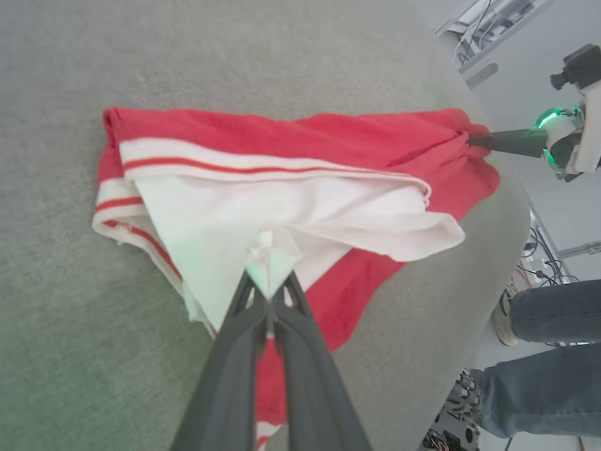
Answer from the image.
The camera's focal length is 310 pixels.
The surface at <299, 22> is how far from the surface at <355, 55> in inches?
It's about 2.8 in.
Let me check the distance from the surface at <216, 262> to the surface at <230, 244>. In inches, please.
Somewhere around 0.5 in.
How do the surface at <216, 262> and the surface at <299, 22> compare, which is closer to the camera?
The surface at <216, 262> is closer to the camera.
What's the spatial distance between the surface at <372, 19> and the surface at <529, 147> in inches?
I'd say 9.8 in.
